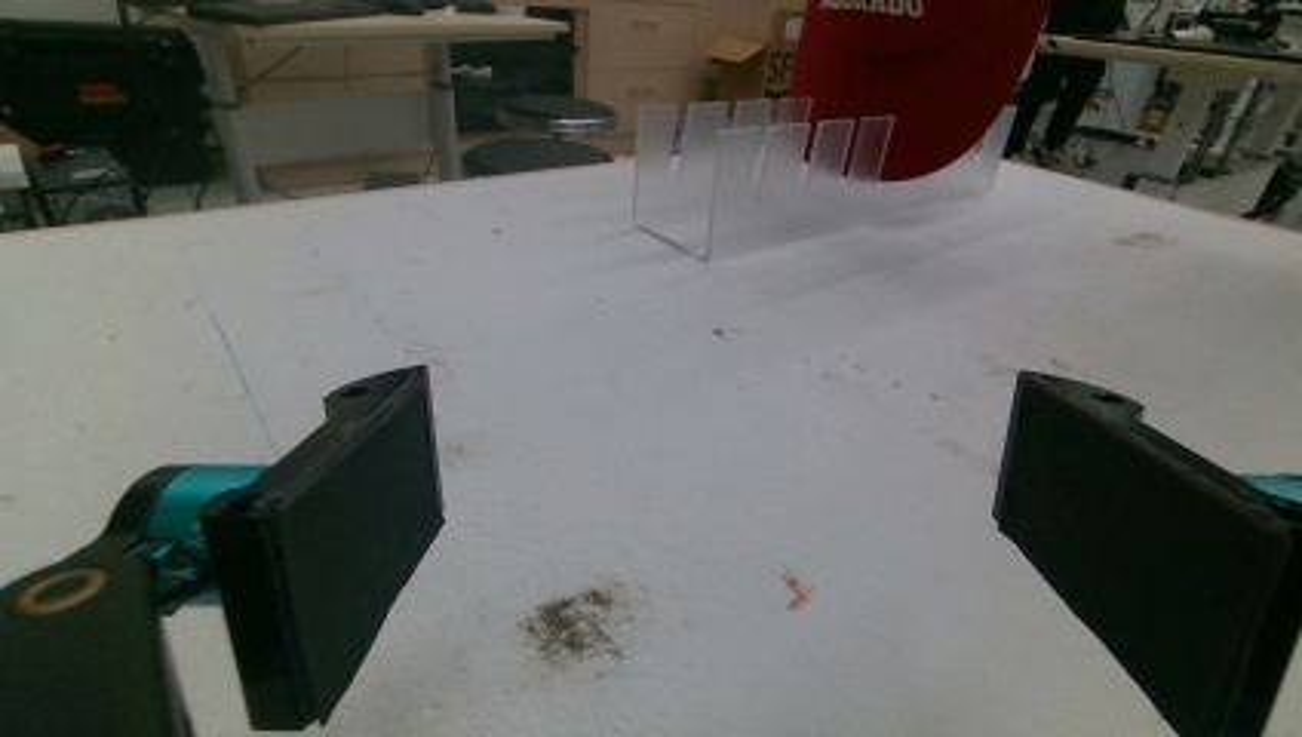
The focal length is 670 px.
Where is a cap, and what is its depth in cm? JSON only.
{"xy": [916, 59], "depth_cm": 38.4}
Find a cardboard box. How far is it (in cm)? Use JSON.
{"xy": [756, 62], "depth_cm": 294.3}
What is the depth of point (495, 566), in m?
0.170
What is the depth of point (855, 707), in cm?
14.3
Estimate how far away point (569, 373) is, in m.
0.252
